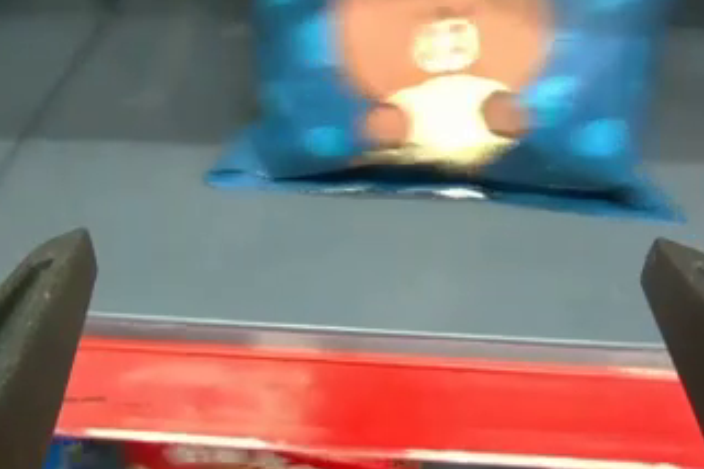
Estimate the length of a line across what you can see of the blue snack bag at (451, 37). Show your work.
True span ≈ 16.9 cm
Edges: (259, 27), (653, 49)
Apparent span = √((653 - 259)² + (49 - 27)²) = 395 px
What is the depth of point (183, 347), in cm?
27.2
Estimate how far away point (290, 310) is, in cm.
28.0
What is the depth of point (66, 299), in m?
0.110
